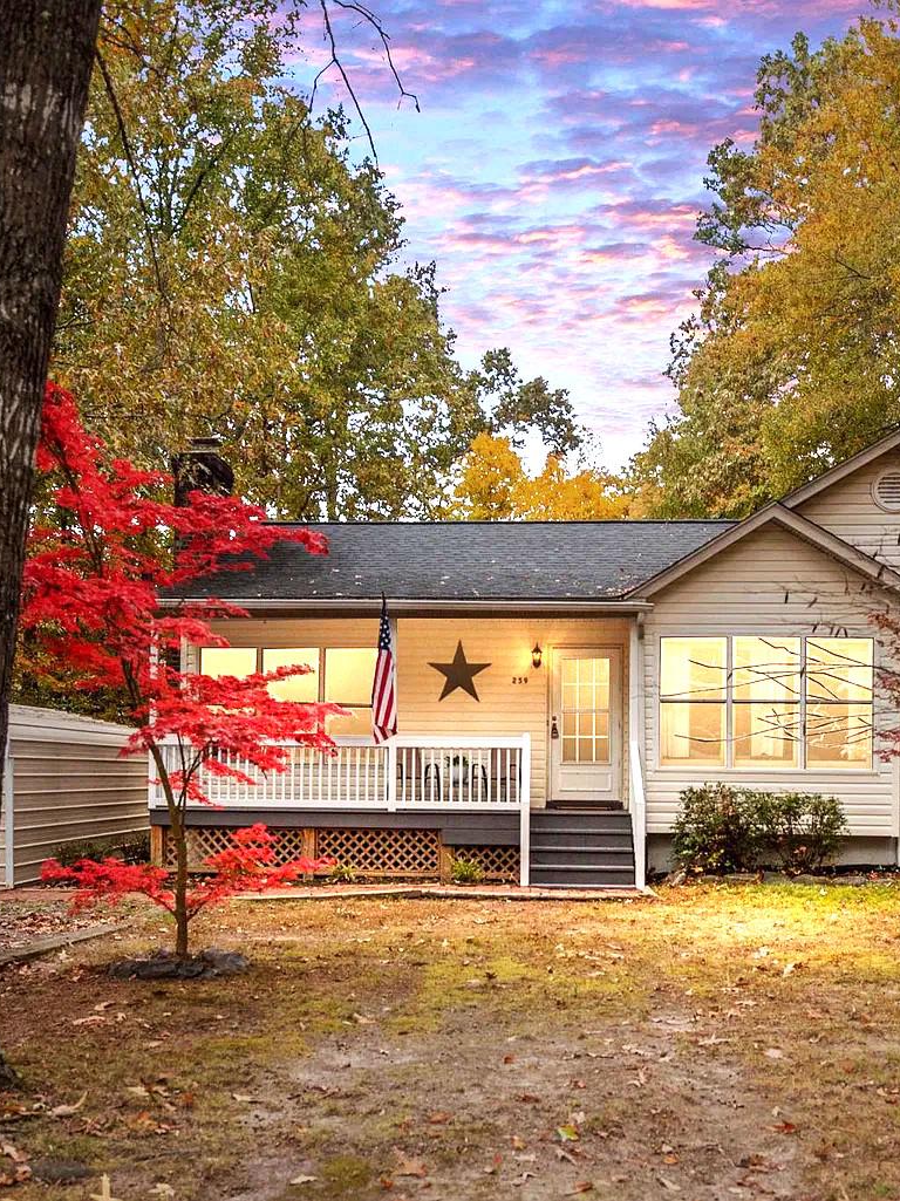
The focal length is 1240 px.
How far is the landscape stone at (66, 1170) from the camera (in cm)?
474.2
